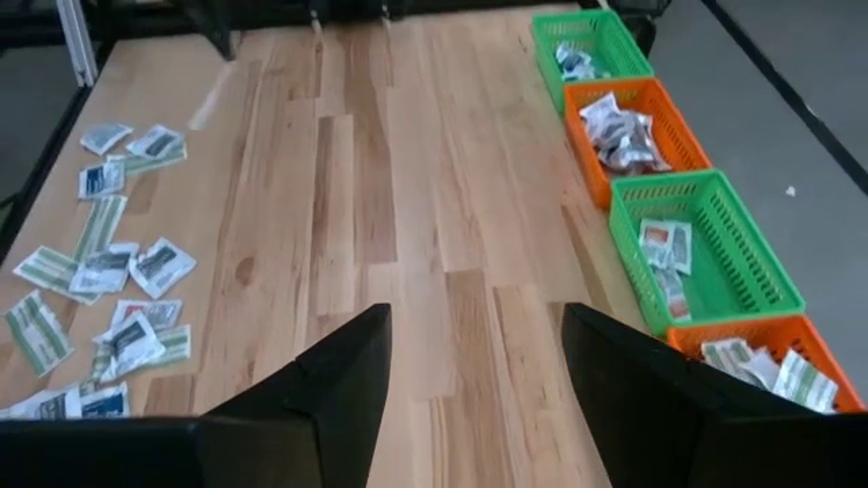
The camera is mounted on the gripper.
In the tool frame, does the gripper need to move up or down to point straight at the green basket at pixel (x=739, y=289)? down
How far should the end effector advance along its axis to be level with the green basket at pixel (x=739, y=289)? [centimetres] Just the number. 26.1
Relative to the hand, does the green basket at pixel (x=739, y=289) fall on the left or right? right
